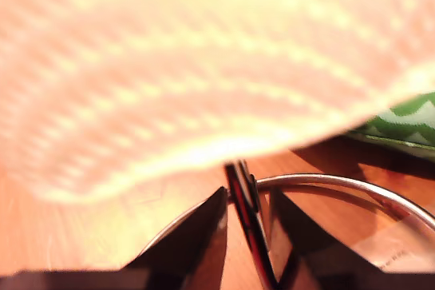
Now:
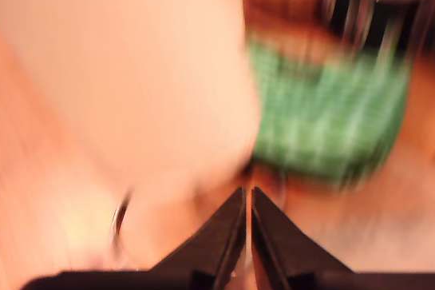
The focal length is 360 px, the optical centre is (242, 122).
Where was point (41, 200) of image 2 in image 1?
[38, 201]
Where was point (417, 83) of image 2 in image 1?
out of view
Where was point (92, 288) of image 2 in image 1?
on the gripper
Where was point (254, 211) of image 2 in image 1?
on the gripper
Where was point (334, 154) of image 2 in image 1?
out of view
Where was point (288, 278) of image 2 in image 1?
on the gripper
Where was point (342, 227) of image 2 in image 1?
out of view
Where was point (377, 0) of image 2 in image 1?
out of view
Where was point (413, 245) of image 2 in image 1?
out of view
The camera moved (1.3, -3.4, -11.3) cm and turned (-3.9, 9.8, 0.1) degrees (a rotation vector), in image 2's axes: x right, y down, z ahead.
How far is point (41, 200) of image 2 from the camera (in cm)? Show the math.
In image 1: (38, 201)
Lens distortion: small
With the camera's turn undone = (38, 201) rotated by (3.9, -9.8, -0.1) degrees = (-49, 184)
Disparity in x = -49 − 41 = -90 px
Pixels from centre = -49 − 242 = -291 px
Depth = (focal length × move right − pixels from centre × move ahead) / disparity = (360 × 1.3 − (-291) × (-11.3)) / (-90) = (468 − 3288.3) / (-90) = -2820.3 / (-90) = 31.3 cm
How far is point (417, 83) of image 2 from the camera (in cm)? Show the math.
In image 1: out of view, so can't triangulate
Depth ≈ 38.2 cm
